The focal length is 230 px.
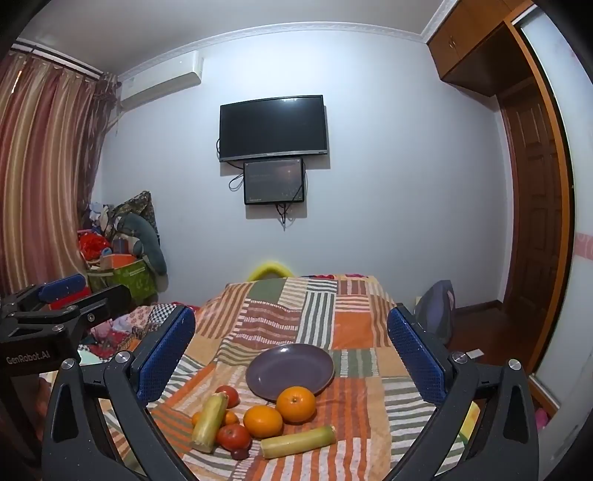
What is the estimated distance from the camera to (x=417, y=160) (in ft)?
4.508

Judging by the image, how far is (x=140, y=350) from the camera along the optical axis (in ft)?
0.234

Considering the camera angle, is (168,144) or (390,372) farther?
(168,144)

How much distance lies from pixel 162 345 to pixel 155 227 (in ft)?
5.945

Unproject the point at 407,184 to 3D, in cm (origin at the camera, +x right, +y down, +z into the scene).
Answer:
(82.4, -42.6, 141.0)

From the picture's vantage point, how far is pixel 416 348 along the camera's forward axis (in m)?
0.081

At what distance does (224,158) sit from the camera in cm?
141.3

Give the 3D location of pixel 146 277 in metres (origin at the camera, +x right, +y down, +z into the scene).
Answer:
(-1.100, 0.247, 1.503)

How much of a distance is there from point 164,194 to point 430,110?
2165mm

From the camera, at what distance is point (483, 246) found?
141.8cm

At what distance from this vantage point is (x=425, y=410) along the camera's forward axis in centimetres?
27.2

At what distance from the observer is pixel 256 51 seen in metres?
1.326

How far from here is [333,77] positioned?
4.345 ft

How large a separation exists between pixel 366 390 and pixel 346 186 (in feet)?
4.278

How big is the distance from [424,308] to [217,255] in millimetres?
1511

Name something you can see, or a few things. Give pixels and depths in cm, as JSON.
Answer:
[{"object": "empty purple plate", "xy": [290, 367], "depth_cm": 46.7}]

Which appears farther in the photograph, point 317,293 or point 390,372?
point 317,293

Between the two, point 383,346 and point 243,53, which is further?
point 243,53
